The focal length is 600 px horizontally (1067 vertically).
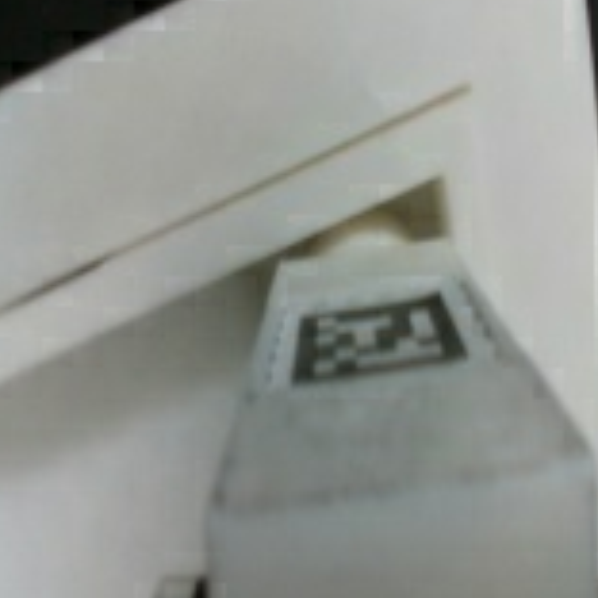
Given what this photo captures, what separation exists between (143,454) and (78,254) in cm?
4.2

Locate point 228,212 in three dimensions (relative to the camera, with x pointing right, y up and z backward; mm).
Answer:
(-13, 9, -112)

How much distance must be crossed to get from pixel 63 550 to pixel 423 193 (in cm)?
10.0

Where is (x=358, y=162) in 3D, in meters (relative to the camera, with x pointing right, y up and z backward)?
(0.011, 0.014, -0.108)

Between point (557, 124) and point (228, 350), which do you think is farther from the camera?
point (228, 350)

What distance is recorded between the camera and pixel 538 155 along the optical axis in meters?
0.10

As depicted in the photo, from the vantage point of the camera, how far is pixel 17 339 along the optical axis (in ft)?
0.39

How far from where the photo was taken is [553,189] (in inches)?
4.08

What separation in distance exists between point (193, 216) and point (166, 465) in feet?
0.16

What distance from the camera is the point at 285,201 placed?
0.362 ft

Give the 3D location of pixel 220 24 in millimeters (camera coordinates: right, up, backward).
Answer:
(-14, 27, -107)

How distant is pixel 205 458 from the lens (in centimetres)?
14.7

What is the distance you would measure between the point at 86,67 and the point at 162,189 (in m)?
0.02

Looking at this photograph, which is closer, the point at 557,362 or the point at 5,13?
the point at 557,362

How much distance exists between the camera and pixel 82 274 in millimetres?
117

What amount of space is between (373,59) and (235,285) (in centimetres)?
5.0

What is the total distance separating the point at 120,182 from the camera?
0.11m

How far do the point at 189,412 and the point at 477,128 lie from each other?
77mm

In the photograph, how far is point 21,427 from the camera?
0.15m

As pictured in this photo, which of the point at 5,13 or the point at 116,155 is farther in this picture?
the point at 5,13

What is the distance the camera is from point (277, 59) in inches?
4.21
